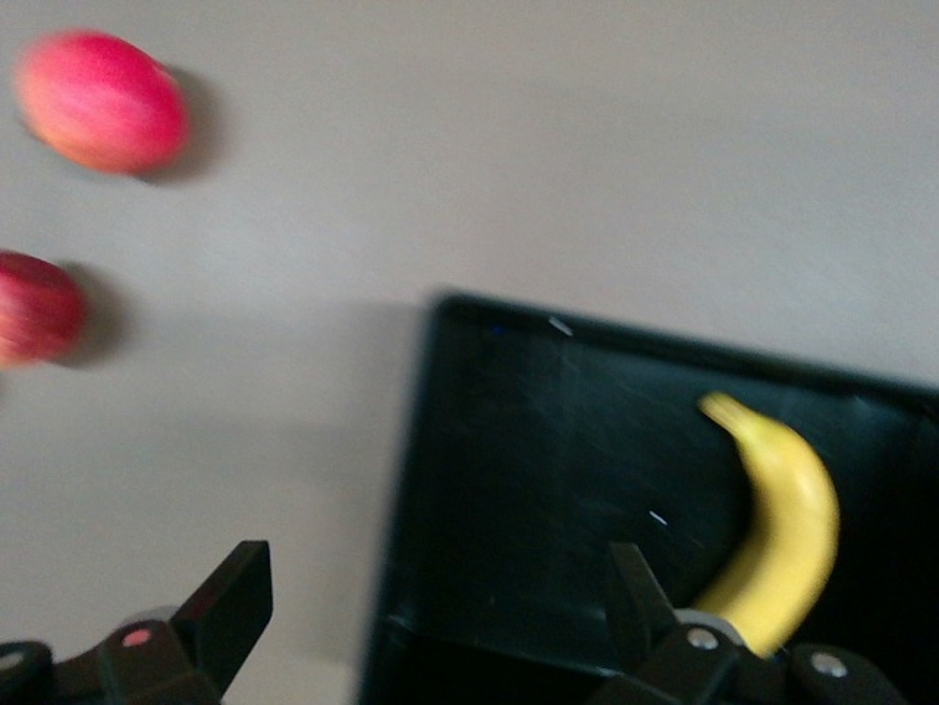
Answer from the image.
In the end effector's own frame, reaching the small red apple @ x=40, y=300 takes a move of 25cm to the left, 8cm up and 18cm forward.
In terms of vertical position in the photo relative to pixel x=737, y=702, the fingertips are further up.
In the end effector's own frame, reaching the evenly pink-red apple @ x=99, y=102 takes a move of 19cm to the left, 19cm up and 15cm forward.
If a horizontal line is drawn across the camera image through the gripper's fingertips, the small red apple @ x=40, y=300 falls above it.
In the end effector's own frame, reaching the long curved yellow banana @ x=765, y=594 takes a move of 18cm to the right, 9cm down and 16cm forward.
